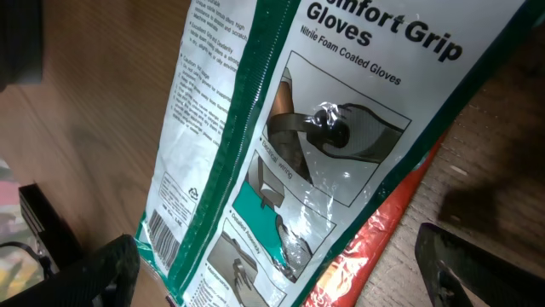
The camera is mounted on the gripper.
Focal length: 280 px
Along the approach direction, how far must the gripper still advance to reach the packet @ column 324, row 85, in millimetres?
around 26mm
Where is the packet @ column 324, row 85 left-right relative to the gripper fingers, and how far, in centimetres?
right 1.9cm
